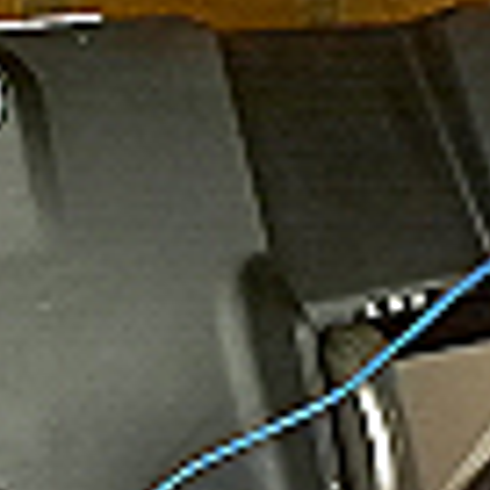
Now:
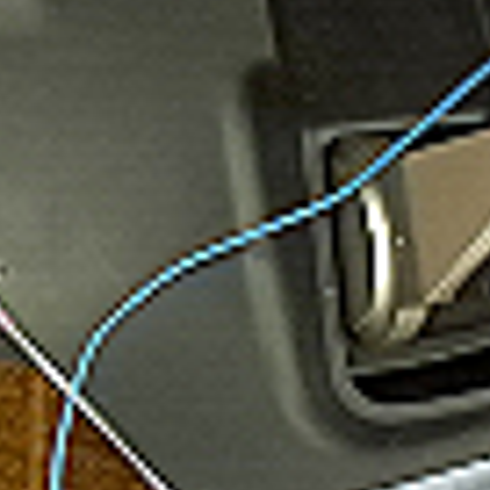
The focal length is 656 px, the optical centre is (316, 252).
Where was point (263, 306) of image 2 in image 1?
out of view
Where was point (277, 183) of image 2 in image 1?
[275, 374]
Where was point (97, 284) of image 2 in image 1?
out of view
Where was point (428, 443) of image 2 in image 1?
out of view
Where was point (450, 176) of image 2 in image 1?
[440, 384]
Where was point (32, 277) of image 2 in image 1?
out of view
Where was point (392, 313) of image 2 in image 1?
out of view
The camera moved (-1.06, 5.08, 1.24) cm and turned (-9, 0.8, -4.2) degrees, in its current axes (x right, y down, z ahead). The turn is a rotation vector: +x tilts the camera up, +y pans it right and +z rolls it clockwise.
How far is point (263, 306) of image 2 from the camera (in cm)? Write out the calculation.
Same point in image 1: out of view, so can't triangulate
Depth by eye ≈ 38.3 cm
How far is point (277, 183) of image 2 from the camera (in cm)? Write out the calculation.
Same point in image 1: (275, 374)
Lens distortion: small
With the camera's turn undone = (275, 374) rotated by (9, -0.8, 4.2) degrees = (262, 266)
Shift in y = 266 - 183 = 83 px
Pixels from centre = 266 - 252 = 14 px
Depth = (focal length · move down - pixels from centre · move ahead) / shift = (656 · 5.08 - 14 · 1.24) / 83 = (3332.48 - 17.36) / 83 = 3315.12 / 83 = 39.9 cm
